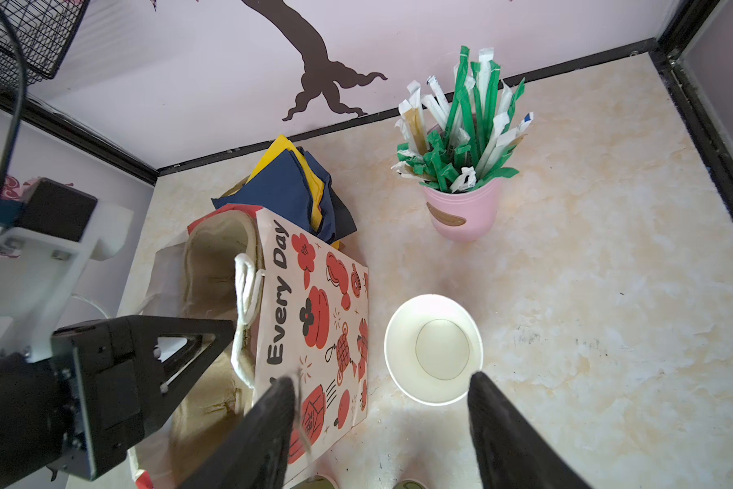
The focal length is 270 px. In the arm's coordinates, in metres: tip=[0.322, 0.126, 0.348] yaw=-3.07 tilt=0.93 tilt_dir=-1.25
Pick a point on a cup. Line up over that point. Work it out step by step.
Cup: pixel (433, 345)
Going straight down, the gripper lands at: (446, 369)
Offset right in the picture: about -0.012 m
Offset up in the picture: about 0.024 m
Picture right, in the arm's axes = (cos(yaw), sin(yaw)) = (cos(-3.07), sin(-3.07)) = (-0.997, -0.072)
Picture up, in the arm's axes = (-sin(yaw), cos(yaw)) = (0.072, -0.997)
Move = offset right * picture right + offset up * picture up = -0.012 * (-0.997, -0.072) + 0.024 * (0.072, -0.997) = (0.014, -0.023) m
Goal = tip + move = (0.322, 0.126) + (0.014, -0.023) = (0.336, 0.103) m
Distance to move = sqrt(0.014^2 + (-0.023)^2) = 0.027 m
Lined up to begin with (within 0.02 m)? 0.027 >= 0.02, so no
